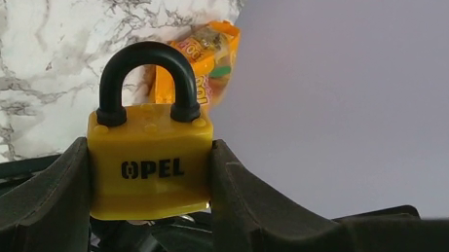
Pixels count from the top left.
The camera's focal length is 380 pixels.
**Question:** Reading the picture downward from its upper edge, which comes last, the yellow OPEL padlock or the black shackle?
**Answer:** the yellow OPEL padlock

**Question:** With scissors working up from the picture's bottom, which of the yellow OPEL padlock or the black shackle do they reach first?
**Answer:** the yellow OPEL padlock

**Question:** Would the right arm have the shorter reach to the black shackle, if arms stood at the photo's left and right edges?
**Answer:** no

